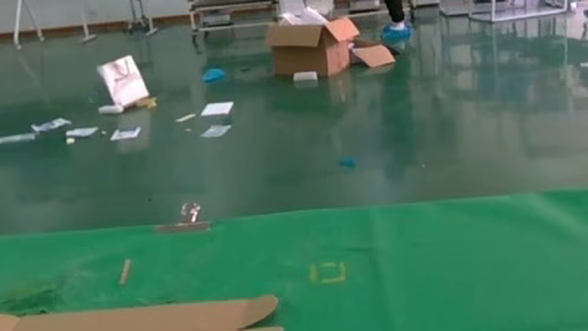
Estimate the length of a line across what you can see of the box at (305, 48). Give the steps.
Physical span ≈ 57.6 cm
Endpoints: (272, 52), (349, 45)
Span in pixels = √((349 − 272)² + (52 − 45)²) = 77 px
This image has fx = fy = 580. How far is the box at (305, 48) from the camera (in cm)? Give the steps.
Distance = focal length × physical span / span in pixels = 580 × 57.6 / 77 = 433.9 cm
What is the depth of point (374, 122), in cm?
338.4
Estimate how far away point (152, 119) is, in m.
3.715
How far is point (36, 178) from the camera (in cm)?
294.0
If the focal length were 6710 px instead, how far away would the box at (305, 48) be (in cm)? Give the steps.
Distance = focal length × physical span / span in pixels = 6710 × 57.6 / 77 = 5019.4 cm
